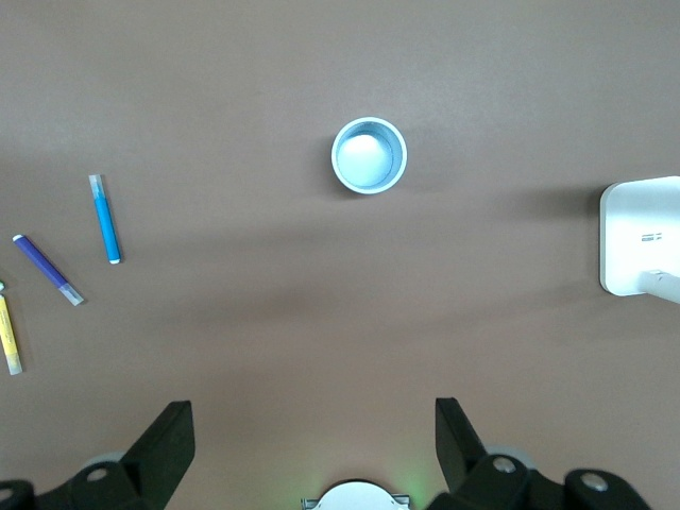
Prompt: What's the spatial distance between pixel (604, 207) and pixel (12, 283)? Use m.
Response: 0.897

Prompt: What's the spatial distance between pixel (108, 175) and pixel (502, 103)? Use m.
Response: 0.569

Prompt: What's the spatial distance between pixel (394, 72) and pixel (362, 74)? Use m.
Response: 0.044

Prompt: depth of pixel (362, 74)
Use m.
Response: 0.560

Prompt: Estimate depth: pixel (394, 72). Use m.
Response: 0.559

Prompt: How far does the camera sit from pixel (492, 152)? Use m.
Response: 0.580

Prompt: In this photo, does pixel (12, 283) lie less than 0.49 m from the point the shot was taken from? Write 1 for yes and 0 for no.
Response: 0

